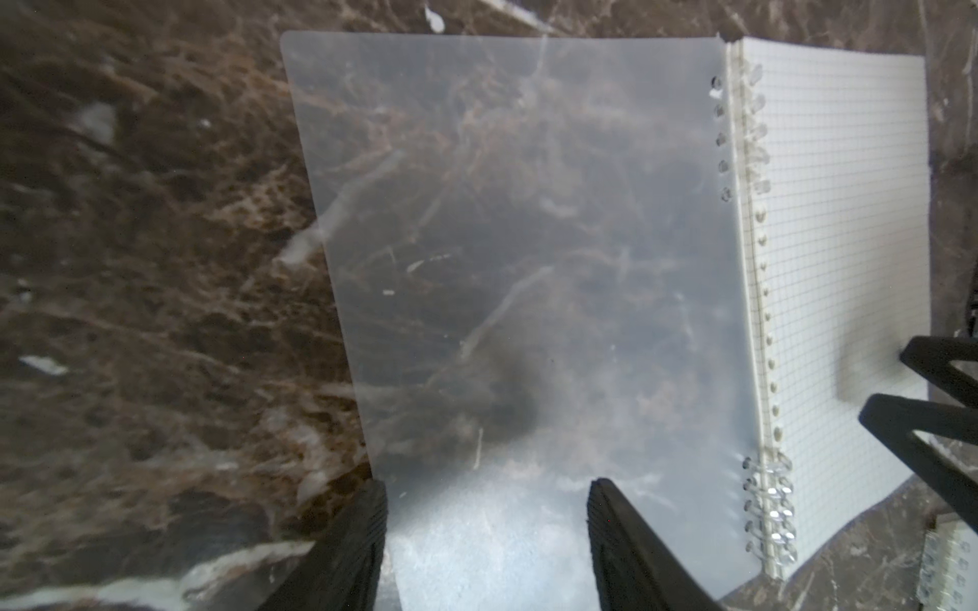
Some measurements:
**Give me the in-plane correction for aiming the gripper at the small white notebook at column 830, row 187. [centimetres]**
The move is 16.2 centimeters to the right and 6.1 centimeters up.

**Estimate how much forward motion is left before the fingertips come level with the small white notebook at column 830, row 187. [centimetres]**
10.5 centimeters ahead.

